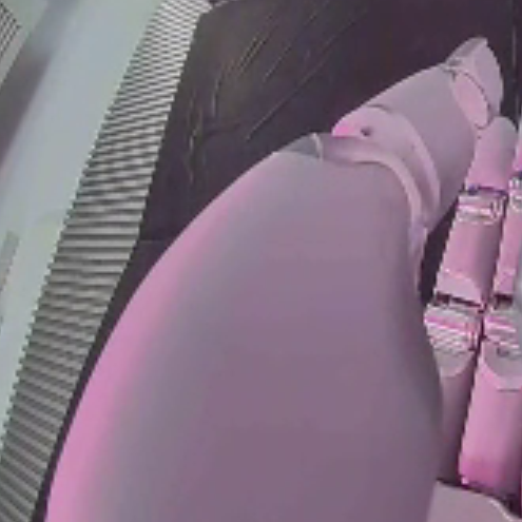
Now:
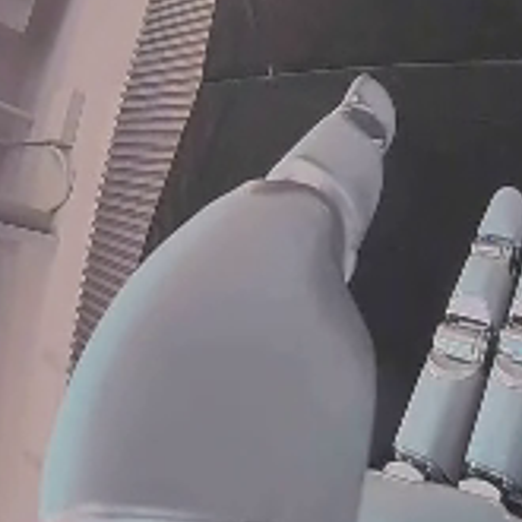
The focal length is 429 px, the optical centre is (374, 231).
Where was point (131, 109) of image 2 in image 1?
[65, 259]
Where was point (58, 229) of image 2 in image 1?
out of view
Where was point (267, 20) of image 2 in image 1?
[203, 187]
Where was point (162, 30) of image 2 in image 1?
[101, 186]
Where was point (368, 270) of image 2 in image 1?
hidden
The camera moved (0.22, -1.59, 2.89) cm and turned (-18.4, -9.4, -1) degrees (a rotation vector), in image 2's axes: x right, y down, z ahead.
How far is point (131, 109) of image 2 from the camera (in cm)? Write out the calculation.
In image 1: (65, 259)
Lens distortion: too large to triangulate
Depth by eye: about 118.4 cm
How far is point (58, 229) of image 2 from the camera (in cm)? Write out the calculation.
In image 1: out of view, so can't triangulate
Depth by eye: about 128.4 cm
